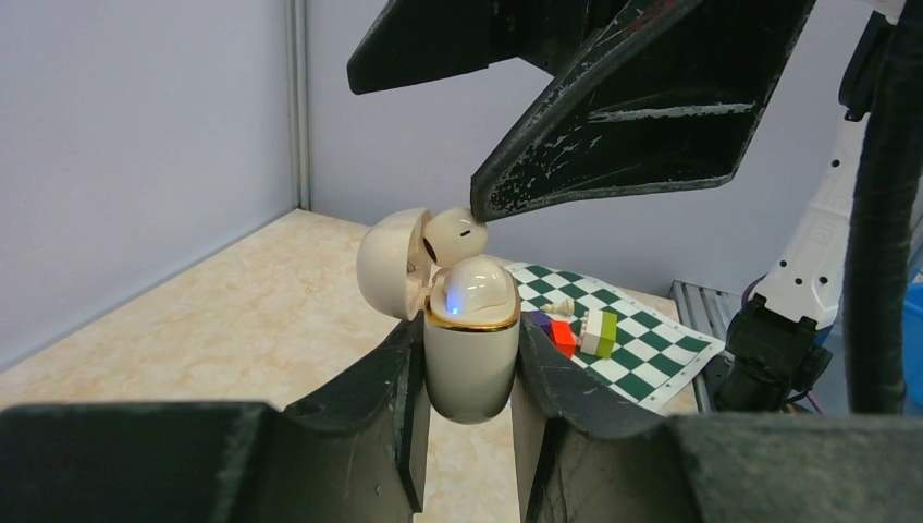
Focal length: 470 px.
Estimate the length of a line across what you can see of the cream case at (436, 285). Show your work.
True size ≈ 5.5 cm
Edge pixels: (392, 215), (507, 396)
Size in the image = √((507 − 392)² + (396 − 215)²) = 214 px
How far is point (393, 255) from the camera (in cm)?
11.8
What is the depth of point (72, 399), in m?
0.448
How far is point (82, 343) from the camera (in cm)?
51.3
